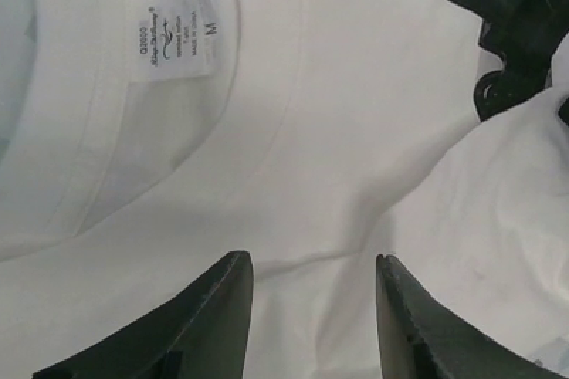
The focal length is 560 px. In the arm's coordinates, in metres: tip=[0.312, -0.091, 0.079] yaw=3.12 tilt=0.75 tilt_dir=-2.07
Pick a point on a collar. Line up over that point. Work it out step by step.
Collar: pixel (94, 161)
Spot straight below the gripper: (244, 202)
Error right in the picture ≈ -0.052 m
Error up in the picture ≈ 0.019 m
Picture right, in the arm's axes = (cos(yaw), sin(yaw)) = (cos(3.12), sin(3.12)) = (-1.000, 0.022)
Picture up, in the arm's axes = (-sin(yaw), cos(yaw)) = (-0.022, -1.000)
Move = error right · picture right + error up · picture up = -0.052 · (-1.000, 0.022) + 0.019 · (-0.022, -1.000) = (0.052, -0.020) m
Target = tip + move = (0.312, -0.091) + (0.052, -0.020) = (0.364, -0.111) m
Distance to move = √(0.052² + (-0.020)²) = 0.056 m
Lined up before the move (within 0.02 m)? 0.056 ≥ 0.02, so no
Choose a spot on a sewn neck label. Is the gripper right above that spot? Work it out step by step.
Sewn neck label: pixel (175, 39)
Spot straight below the gripper: (244, 202)
Error right in the picture ≈ -0.024 m
Error up in the picture ≈ 0.059 m
Picture right, in the arm's axes = (cos(yaw), sin(yaw)) = (cos(3.12), sin(3.12)) = (-1.000, 0.022)
Picture up, in the arm's axes = (-sin(yaw), cos(yaw)) = (-0.022, -1.000)
Move = error right · picture right + error up · picture up = -0.024 · (-1.000, 0.022) + 0.059 · (-0.022, -1.000) = (0.023, -0.060) m
Target = tip + move = (0.312, -0.091) + (0.023, -0.060) = (0.335, -0.151) m
Distance to move = √(0.023² + (-0.060)²) = 0.064 m
Lined up (within 0.02 m)? 0.064 ≥ 0.02, so no
